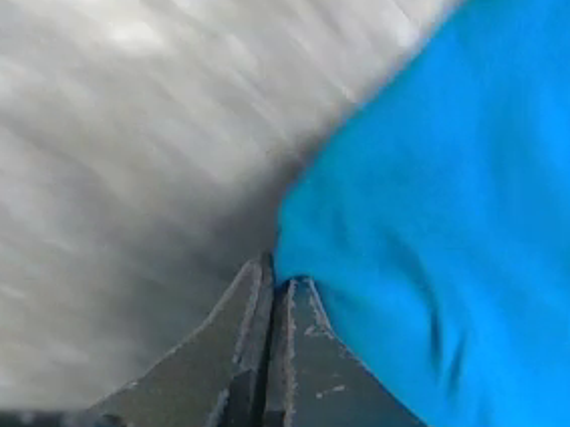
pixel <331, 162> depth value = 19.9 centimetres
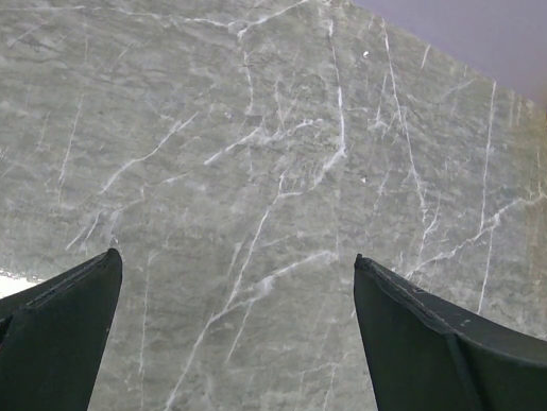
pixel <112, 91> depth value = 38.6 centimetres
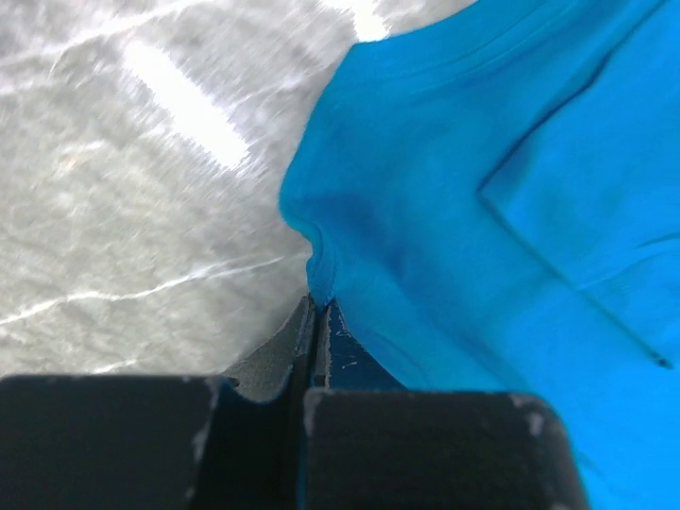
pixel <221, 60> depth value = 15.6 centimetres
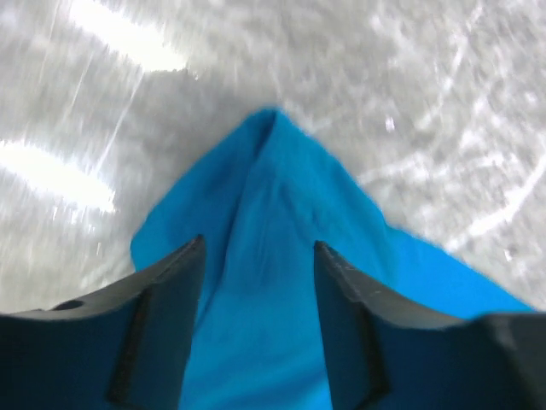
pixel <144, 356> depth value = 8.2 centimetres
